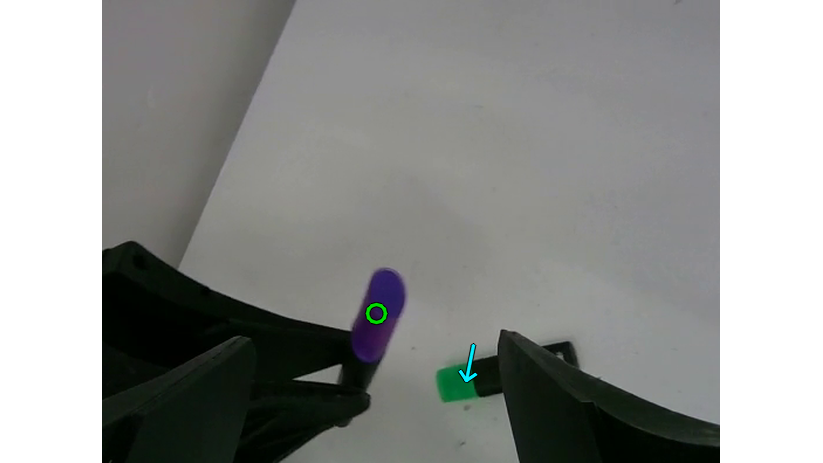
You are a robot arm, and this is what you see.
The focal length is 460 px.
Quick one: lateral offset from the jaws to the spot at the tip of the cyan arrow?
Right 2.4 inches.
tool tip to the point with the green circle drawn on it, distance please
1.1 inches.
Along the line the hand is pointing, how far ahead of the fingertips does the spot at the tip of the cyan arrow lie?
3.2 inches.
